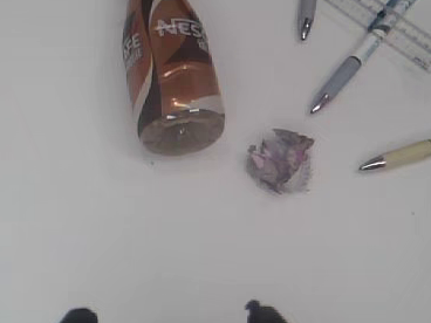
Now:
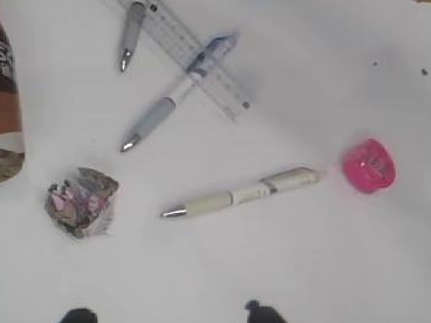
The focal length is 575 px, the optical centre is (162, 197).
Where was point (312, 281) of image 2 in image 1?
out of view
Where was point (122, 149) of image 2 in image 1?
[311, 111]
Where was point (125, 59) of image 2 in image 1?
[305, 28]
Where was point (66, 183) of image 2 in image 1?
[263, 144]
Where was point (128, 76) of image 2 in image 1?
[309, 44]
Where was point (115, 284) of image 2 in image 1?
[321, 236]
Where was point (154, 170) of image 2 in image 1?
[346, 127]
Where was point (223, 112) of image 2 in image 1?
[412, 65]
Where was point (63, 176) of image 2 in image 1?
[260, 138]
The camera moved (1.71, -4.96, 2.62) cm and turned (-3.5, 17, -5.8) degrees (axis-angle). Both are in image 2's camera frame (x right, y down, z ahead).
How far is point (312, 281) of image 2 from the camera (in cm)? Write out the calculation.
Match in image 1: out of view, so can't triangulate
Depth by eye ≈ 43.1 cm
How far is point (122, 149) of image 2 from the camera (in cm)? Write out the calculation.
Match in image 1: (311, 111)
Lens distortion: small
With the camera's turn undone = (311, 111) rotated by (3.5, -17, 5.8) degrees = (147, 85)
Shift in y = 85 - 149 = -64 px
Pixels from centre = 85 - 197 = -112 px
Depth = (focal length * move down - pixels from centre * move ahead) / shift = (575 * (-4.96) - (-112) * 2.62) / (-64) = (-2852 - (-293.44)) / (-64) = -2558.56 / (-64) = 40.0 cm
